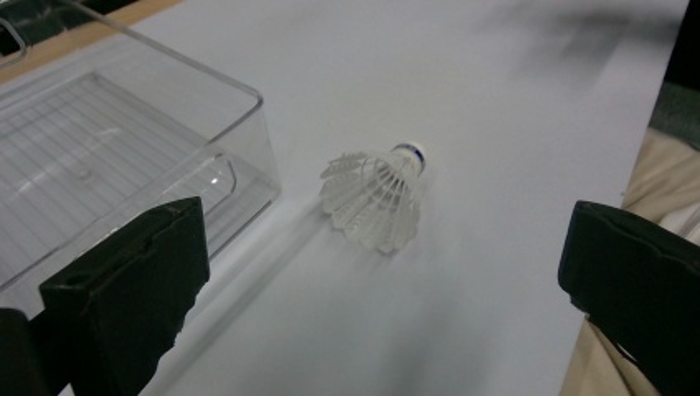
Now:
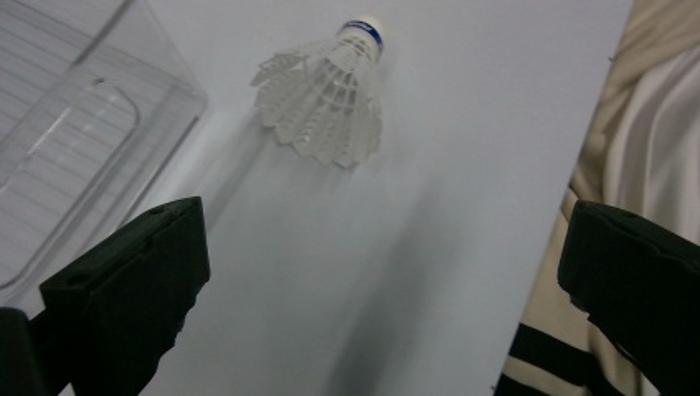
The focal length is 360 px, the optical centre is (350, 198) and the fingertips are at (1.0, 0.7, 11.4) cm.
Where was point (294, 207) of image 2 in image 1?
[337, 281]
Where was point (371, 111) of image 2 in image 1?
[412, 210]
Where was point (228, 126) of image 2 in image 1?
[293, 211]
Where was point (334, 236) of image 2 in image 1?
[369, 311]
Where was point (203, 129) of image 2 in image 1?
[273, 211]
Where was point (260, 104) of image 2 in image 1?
[323, 195]
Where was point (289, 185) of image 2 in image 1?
[336, 263]
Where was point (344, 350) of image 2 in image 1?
out of view
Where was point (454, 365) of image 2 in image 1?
out of view
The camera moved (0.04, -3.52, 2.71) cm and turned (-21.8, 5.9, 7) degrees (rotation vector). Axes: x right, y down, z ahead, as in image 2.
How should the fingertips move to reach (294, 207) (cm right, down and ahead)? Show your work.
Match in image 1: (337, 281)
Lens distortion: small
Corrected for the turn = (337, 281) rotated by (21.8, -5.9, -7) degrees = (301, 146)
Disparity in y = 146 - 207 = -61 px
Pixels from centre = 146 - 198 = -52 px
Depth = (focal length * move down - pixels from centre * move ahead) / disparity = (360 * (-3.52) - (-52) * 2.71) / (-61) = (-1267.2 - (-140.92)) / (-61) = -1126.28 / (-61) = 18.5 cm
Right of the camera = (x - centre x) * depth / focal length = (294 - 350) * 18.5 / 360 = -2.9 cm
Down from the camera = (y - centre y) * depth / focal length = (207 - 198) * 18.5 / 360 = 0.5 cm
From the fingertips = (right, down, depth) - fingertips = (-2.9, 0.5, 18.5) - (1.0, 0.7, 11.4) = (-3.9, -0.2, 7.1) cm
Between the fingers? no
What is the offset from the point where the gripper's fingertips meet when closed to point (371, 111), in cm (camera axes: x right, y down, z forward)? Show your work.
Match in image 1: (412, 210)
Lens distortion: small
Corrected for the turn = (412, 210) rotated by (21.8, -5.9, -7) degrees = (369, 63)
Disparity in y = 63 - 111 = -48 px
Pixels from centre = 63 - 198 = -135 px
Depth = (focal length * move down - pixels from centre * move ahead) / disparity = (360 * (-3.52) - (-135) * 2.71) / (-48) = (-1267.2 - (-365.85)) / (-48) = -901.35 / (-48) = 18.8 cm
Right of the camera = (x - centre x) * depth / focal length = (371 - 350) * 18.8 / 360 = 1.1 cm
Down from the camera = (y - centre y) * depth / focal length = (111 - 198) * 18.8 / 360 = -4.5 cm
From the fingertips = (right, down, depth) - fingertips = (1.1, -4.5, 18.8) - (1.0, 0.7, 11.4) = (0.1, -5.2, 7.4) cm
Between the fingers? no
